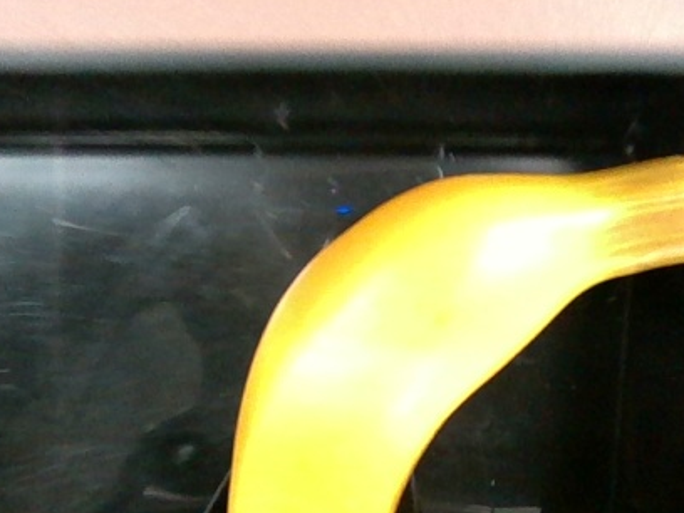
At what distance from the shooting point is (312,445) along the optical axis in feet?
0.360

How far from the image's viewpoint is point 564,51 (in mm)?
205

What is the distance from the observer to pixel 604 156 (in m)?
0.208

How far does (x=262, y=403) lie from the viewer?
0.362 feet

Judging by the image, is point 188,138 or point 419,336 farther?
point 188,138

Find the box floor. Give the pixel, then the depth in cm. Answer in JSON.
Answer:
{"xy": [19, 310], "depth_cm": 22.2}

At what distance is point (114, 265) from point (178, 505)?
0.287 feet

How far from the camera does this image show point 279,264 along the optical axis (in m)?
0.215

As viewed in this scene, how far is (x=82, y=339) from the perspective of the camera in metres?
0.222

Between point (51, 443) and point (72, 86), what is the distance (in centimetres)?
12.3

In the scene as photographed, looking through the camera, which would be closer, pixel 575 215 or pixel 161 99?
pixel 575 215

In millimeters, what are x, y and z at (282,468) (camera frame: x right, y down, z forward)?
(-10, 37, 111)

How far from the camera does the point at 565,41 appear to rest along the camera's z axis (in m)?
0.205

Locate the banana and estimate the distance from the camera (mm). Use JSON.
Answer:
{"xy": [388, 362], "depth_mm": 107}

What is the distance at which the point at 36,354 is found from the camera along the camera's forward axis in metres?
0.223

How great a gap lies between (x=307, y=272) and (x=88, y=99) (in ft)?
0.396

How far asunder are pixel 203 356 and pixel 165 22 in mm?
109

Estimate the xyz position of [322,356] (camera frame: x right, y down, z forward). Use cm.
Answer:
(-0.3, 1.7, 10.7)
